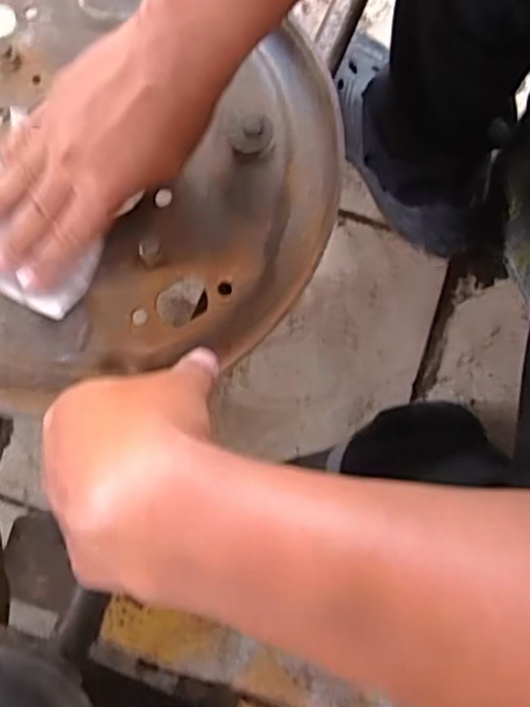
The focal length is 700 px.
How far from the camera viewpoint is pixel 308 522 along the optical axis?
0.225 metres

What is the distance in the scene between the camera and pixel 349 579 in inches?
8.46

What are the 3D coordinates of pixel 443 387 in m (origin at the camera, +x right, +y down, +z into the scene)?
(0.185, 0.033, 0.733)

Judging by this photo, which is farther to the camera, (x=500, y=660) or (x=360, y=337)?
(x=360, y=337)

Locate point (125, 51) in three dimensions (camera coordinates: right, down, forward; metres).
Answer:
(-0.067, -0.145, 0.322)

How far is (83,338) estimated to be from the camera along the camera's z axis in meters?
0.391

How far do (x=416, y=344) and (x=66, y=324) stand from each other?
1.468ft

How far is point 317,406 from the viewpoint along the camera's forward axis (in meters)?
0.741

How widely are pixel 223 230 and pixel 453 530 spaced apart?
0.740ft

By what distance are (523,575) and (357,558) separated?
4.9cm

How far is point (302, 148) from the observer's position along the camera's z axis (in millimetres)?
403

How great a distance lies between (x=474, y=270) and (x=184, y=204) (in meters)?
0.438

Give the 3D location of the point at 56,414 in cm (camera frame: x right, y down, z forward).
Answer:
(-8.4, 2.4, 28.3)

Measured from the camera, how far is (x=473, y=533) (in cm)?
22.8

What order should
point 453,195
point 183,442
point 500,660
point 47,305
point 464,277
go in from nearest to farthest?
1. point 500,660
2. point 183,442
3. point 47,305
4. point 453,195
5. point 464,277

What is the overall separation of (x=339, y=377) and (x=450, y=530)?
516 mm

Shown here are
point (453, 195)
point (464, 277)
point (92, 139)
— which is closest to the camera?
point (92, 139)

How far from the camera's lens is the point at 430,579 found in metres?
0.218

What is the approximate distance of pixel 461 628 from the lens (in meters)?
0.211

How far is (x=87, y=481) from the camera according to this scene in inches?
9.35

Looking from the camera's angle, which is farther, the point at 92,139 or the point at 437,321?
the point at 437,321

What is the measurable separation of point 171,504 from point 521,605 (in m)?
0.108

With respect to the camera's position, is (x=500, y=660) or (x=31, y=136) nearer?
(x=500, y=660)
